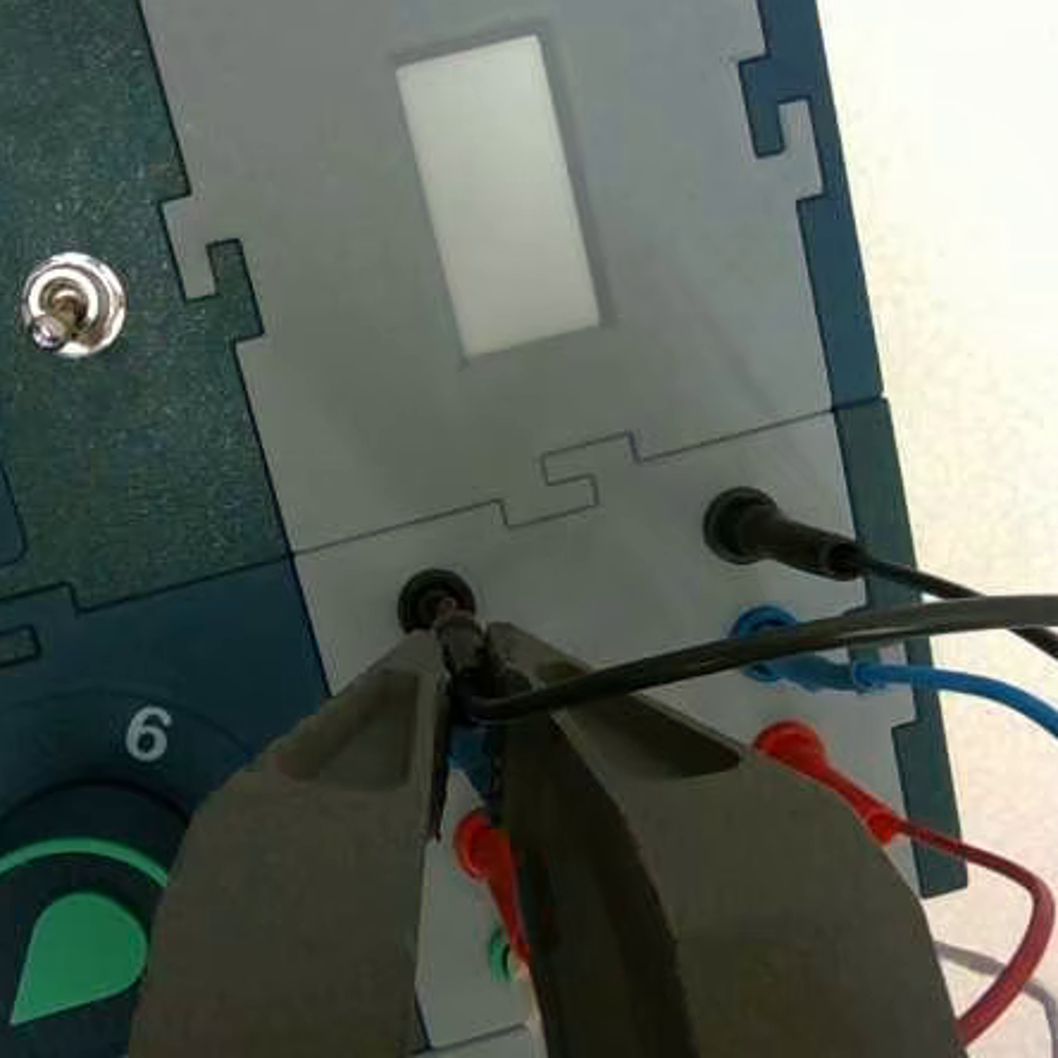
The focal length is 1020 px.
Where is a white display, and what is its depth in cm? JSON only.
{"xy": [503, 196], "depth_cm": 16.9}
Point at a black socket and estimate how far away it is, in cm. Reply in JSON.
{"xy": [754, 530], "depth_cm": 17.3}
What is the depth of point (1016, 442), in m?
0.274
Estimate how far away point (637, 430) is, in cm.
17.6
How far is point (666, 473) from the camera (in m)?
0.178
